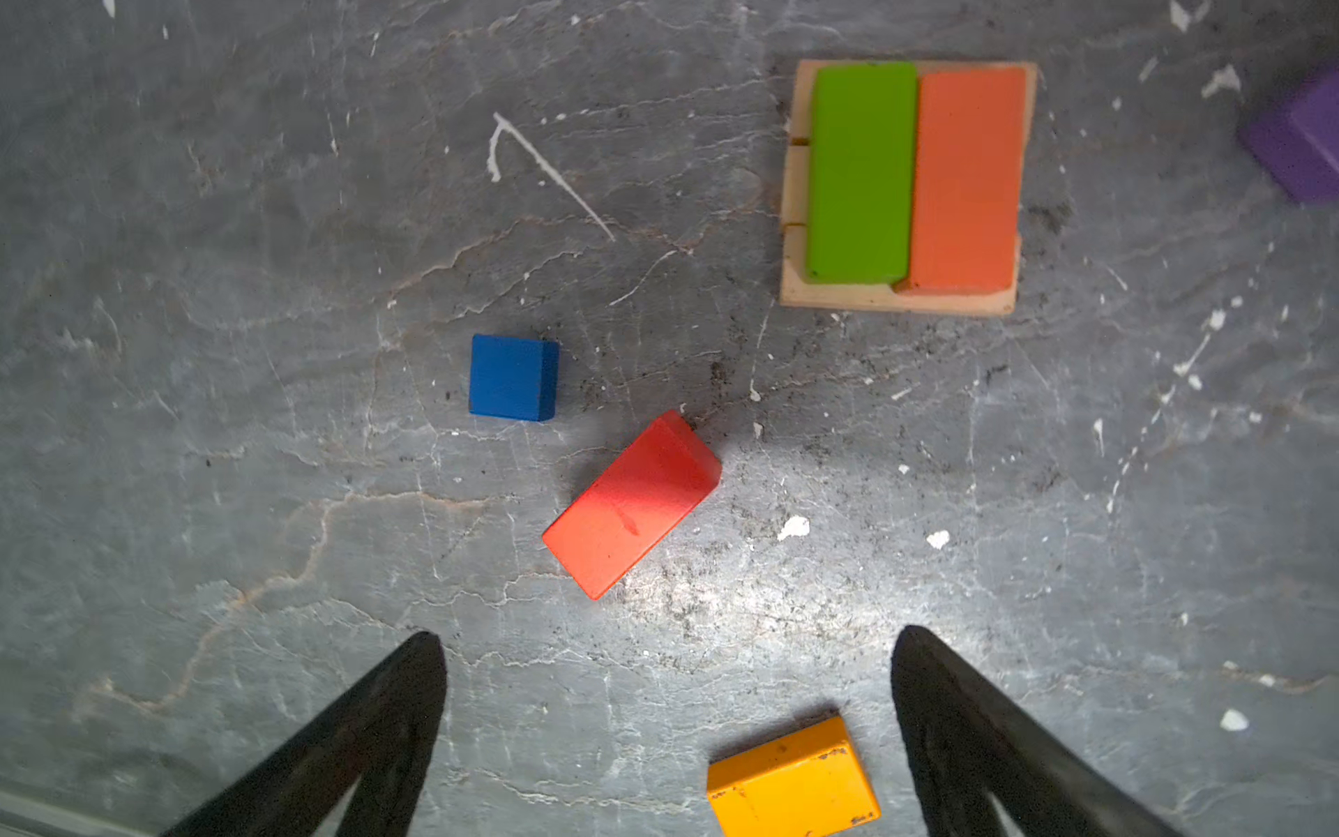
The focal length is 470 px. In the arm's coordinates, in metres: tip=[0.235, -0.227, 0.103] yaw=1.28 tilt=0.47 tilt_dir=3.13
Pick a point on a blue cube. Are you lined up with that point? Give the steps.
Blue cube: at (513, 367)
Where the gripper would land: (697, 526)
Error right in the image: about -0.069 m
Error up in the image: about 0.060 m
Image right, in the arm's axes = (cos(yaw), sin(yaw)) = (cos(1.28), sin(1.28)) = (0.287, 0.958)
Image up, in the arm's axes = (-sin(yaw), cos(yaw)) = (-0.958, 0.287)
Move = error right * image right + error up * image up = -0.069 * (0.287, 0.958) + 0.060 * (-0.958, 0.287) = (-0.077, -0.049) m
New position = tip + move = (0.235, -0.227) + (-0.077, -0.049) = (0.158, -0.276) m
Distance to move = sqrt((-0.077)^2 + (-0.049)^2) = 0.091 m
Lined up (within 0.02 m)? 0.091 >= 0.02, so no
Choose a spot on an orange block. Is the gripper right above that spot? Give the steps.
Orange block: at (662, 475)
Where the gripper would land: (697, 526)
Error right in the image: about -0.009 m
Error up in the image: about 0.024 m
Image right, in the arm's axes = (cos(yaw), sin(yaw)) = (cos(1.28), sin(1.28)) = (0.287, 0.958)
Image up, in the arm's axes = (-sin(yaw), cos(yaw)) = (-0.958, 0.287)
Move = error right * image right + error up * image up = -0.009 * (0.287, 0.958) + 0.024 * (-0.958, 0.287) = (-0.026, -0.002) m
New position = tip + move = (0.235, -0.227) + (-0.026, -0.002) = (0.209, -0.229) m
Distance to move = sqrt((-0.026)^2 + (-0.002)^2) = 0.026 m
Lined up (within 0.02 m)? 0.026 >= 0.02, so no
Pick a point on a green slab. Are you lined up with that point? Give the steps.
Green slab: at (862, 137)
Where the gripper would land: (697, 526)
Error right in the image: about 0.054 m
Error up in the image: about 0.124 m
Image right, in the arm's axes = (cos(yaw), sin(yaw)) = (cos(1.28), sin(1.28)) = (0.287, 0.958)
Image up, in the arm's axes = (-sin(yaw), cos(yaw)) = (-0.958, 0.287)
Move = error right * image right + error up * image up = 0.054 * (0.287, 0.958) + 0.124 * (-0.958, 0.287) = (-0.103, 0.087) m
New position = tip + move = (0.235, -0.227) + (-0.103, 0.087) = (0.132, -0.140) m
Distance to move = sqrt((-0.103)^2 + 0.087^2) = 0.135 m
Lined up (within 0.02 m)? 0.135 >= 0.02, so no
